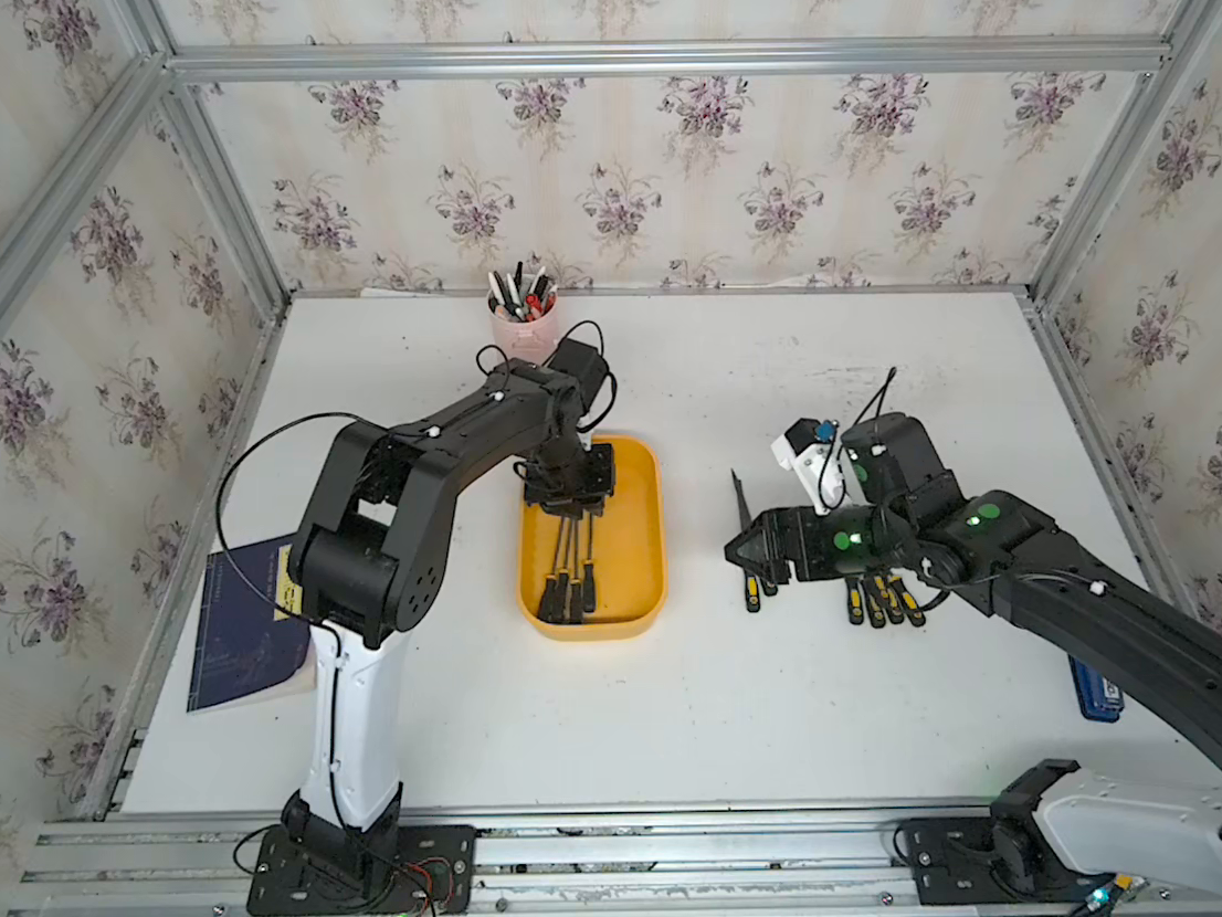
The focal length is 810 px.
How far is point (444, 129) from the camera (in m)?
1.059
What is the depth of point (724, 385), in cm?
112.7
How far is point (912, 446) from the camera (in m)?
0.634
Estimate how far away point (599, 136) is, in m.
1.082
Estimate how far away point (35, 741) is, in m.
0.779
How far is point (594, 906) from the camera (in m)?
0.735
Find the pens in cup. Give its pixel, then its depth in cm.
(512, 296), 109.1 cm
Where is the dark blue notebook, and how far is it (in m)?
(242, 651), 0.870 m
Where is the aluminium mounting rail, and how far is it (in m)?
(697, 868), 0.763 m
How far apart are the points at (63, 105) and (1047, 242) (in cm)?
127.1
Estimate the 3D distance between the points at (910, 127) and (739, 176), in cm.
23.3
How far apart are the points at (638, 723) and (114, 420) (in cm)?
66.7
